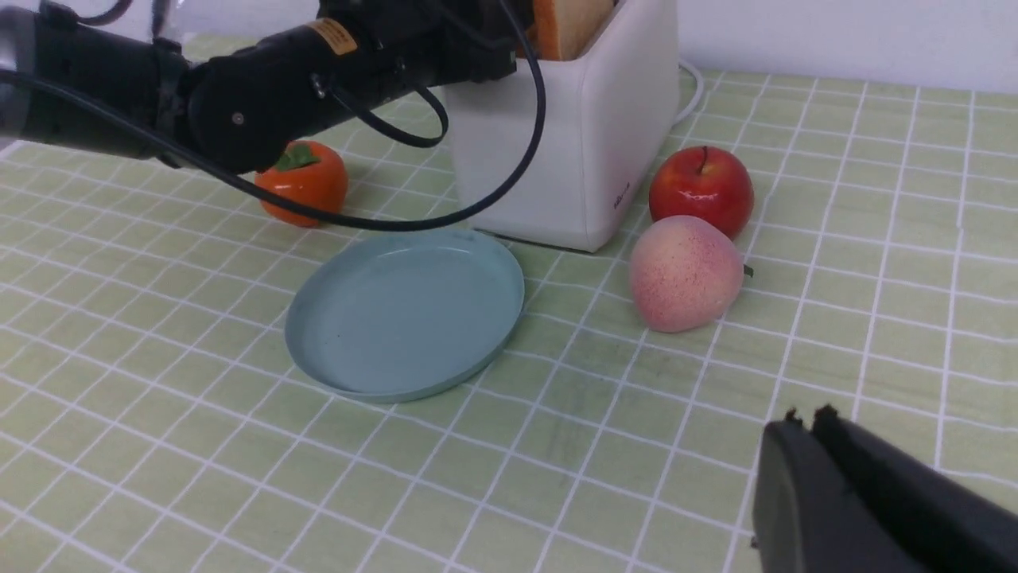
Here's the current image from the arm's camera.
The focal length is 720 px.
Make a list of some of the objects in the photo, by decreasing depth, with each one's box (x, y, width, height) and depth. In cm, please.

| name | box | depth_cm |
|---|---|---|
| blue-gray plate | [285, 229, 239, 174] | 58.0 |
| red apple | [649, 146, 106, 94] | 53.9 |
| white box | [444, 0, 237, 252] | 51.8 |
| pink peach | [630, 216, 114, 117] | 48.5 |

